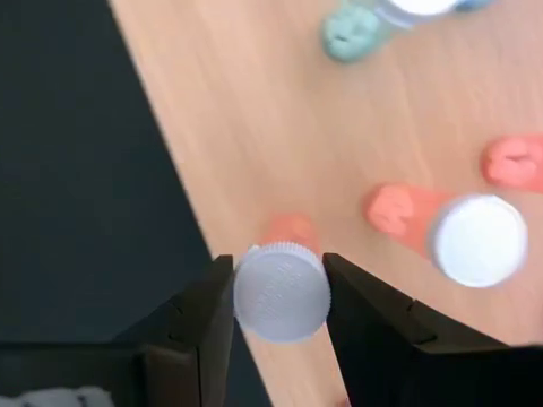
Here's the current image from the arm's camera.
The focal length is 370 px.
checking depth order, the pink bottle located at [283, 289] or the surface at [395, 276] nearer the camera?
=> the pink bottle located at [283, 289]
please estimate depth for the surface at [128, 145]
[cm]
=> 16.3cm
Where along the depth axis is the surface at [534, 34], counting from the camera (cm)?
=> 16.6cm
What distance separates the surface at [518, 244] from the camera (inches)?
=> 4.3in
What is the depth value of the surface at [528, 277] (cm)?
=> 18.2cm
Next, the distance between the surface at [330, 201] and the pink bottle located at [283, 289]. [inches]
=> 3.1in
